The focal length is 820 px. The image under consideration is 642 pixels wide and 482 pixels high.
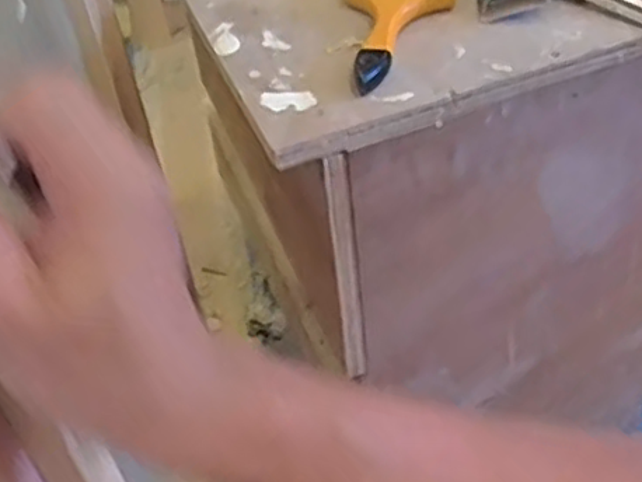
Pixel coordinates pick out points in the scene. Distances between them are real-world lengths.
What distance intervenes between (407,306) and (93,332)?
48.9 cm

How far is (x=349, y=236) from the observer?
0.624 metres

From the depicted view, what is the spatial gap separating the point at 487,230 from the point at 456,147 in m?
0.103

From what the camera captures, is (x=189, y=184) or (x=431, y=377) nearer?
(x=431, y=377)

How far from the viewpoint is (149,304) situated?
0.269m

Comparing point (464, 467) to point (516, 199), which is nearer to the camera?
point (464, 467)

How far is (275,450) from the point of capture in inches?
11.22

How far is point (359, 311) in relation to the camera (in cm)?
68.3

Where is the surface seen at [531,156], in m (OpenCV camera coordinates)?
(0.167, -0.067, 0.643)

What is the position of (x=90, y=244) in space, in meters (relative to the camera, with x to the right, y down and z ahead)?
(-0.073, 0.001, 0.260)

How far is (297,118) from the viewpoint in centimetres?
57.3

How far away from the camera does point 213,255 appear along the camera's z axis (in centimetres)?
132.9

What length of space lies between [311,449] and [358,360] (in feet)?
1.429

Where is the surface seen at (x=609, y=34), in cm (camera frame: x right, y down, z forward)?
(22.0, -15.8, 61.1)

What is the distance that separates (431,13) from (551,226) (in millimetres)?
214

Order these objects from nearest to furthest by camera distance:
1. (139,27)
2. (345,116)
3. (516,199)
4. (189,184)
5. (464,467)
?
(464,467) → (345,116) → (516,199) → (189,184) → (139,27)

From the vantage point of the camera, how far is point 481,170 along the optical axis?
626 mm

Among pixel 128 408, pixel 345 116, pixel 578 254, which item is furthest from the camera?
pixel 578 254

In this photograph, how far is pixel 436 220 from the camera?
64.9 cm

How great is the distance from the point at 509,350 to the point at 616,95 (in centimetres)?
28.5

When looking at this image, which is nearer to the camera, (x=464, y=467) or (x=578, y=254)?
(x=464, y=467)

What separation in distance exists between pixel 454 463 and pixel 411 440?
18 mm

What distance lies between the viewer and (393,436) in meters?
0.300
